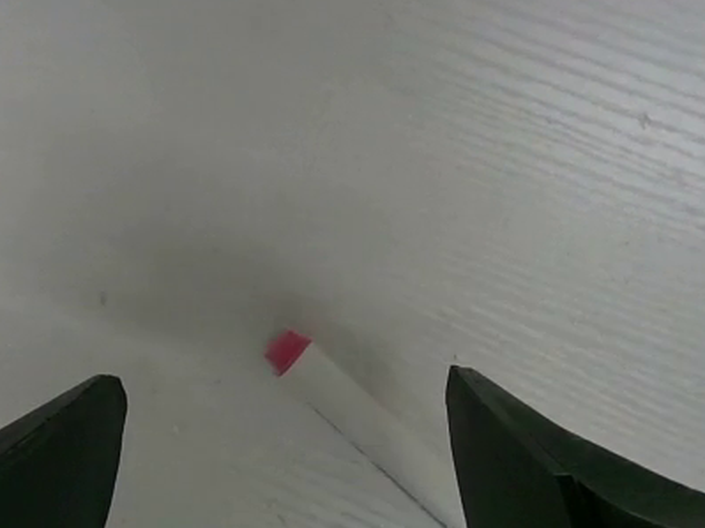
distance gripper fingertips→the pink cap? Roughly 4.0 centimetres.
